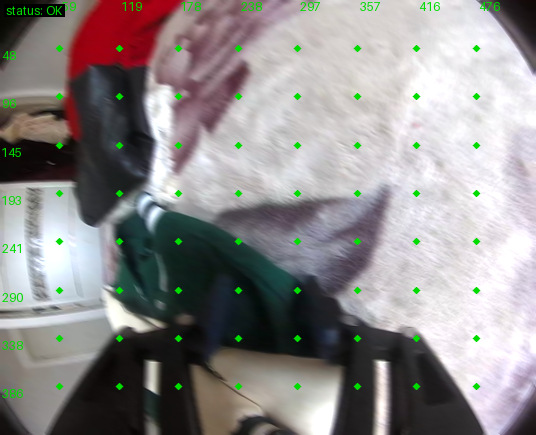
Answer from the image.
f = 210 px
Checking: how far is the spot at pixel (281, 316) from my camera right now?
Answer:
About 11 centimeters
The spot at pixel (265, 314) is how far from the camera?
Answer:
About 11 centimeters
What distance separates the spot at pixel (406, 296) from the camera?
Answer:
About 9 centimeters
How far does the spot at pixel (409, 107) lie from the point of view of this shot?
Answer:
About 9 centimeters
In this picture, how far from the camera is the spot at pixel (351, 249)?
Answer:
About 11 centimeters
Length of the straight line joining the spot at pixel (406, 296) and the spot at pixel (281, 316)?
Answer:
About 7 centimeters
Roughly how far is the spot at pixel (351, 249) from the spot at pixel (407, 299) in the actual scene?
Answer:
About 5 centimeters
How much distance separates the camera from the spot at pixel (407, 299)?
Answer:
About 9 centimeters
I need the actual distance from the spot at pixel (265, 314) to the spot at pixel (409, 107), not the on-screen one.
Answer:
About 15 centimeters
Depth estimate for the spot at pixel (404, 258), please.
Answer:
About 9 centimeters
